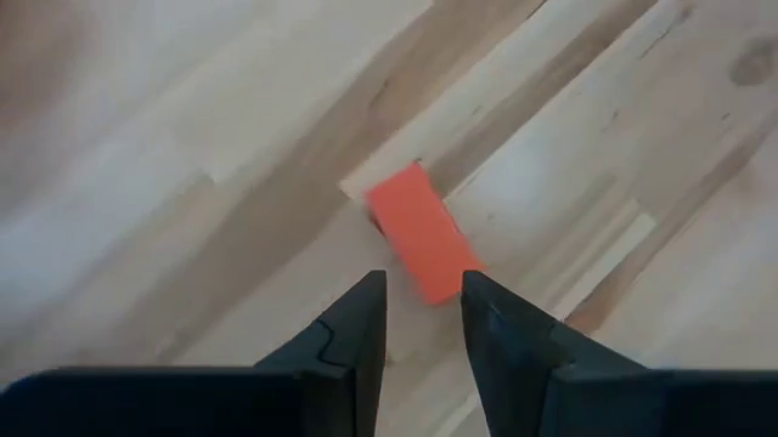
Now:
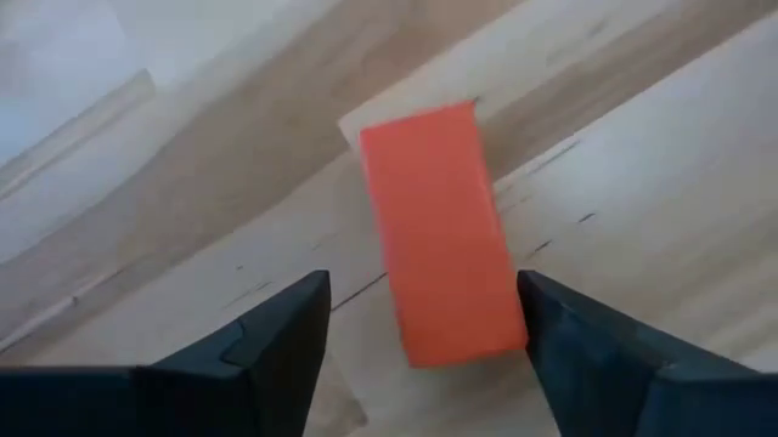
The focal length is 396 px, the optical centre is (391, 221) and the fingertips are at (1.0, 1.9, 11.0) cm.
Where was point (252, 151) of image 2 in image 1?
[287, 211]
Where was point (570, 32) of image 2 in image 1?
[464, 112]
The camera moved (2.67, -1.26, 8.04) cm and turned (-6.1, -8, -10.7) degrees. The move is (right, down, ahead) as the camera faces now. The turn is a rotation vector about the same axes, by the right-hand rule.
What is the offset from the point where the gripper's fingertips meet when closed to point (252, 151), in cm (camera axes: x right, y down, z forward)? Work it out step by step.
Match in image 1: (287, 211)
Lens distortion: small
Corrected for the turn = (287, 211) rotated by (6.1, 8, 10.7) degrees = (351, 156)
Parallax in x = 351 - 252 = 99 px
Pixels from centre = 351 - 391 = -40 px
Depth = (focal length * move right - pixels from centre * move ahead) / parallax = (396 * 2.67 - (-40) * 8.04) / 99 = (1057.32 - (-321.6)) / 99 = 1378.92 / 99 = 13.9 cm
Right of the camera = (x - centre x) * depth / focal length = (252 - 391) * 13.9 / 396 = -4.9 cm
Down from the camera = (y - centre y) * depth / focal length = (151 - 221) * 13.9 / 396 = -2.5 cm
Offset = (right, down, depth) - fingertips = (-4.9, -2.5, 13.9) - (1.0, 1.9, 11.0) = (-5.9, -4.4, 2.9) cm
If I closed now, would that point be between the fingertips? no
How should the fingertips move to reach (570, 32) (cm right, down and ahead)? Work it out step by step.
Match in image 1: (464, 112)
Lens distortion: small
Corrected for the turn = (464, 112) rotated by (6.1, 8, 10.7) degrees = (551, 82)
Parallax in y = 82 - 32 = 50 px
Pixels from centre = 82 - 221 = -139 px
Depth = (focal length * move down - pixels from centre * move ahead) / parallax = (396 * (-1.26) - (-139) * 8.04) / 50 = (-498.96 - (-1117.56)) / 50 = 618.6 / 50 = 12.4 cm
Right of the camera = (x - centre x) * depth / focal length = (570 - 391) * 12.4 / 396 = 5.6 cm
Down from the camera = (y - centre y) * depth / focal length = (32 - 221) * 12.4 / 396 = -5.9 cm
Offset = (right, down, depth) - fingertips = (5.6, -5.9, 12.4) - (1.0, 1.9, 11.0) = (4.6, -7.8, 1.4) cm
If I closed now, would that point be between the fingertips? no
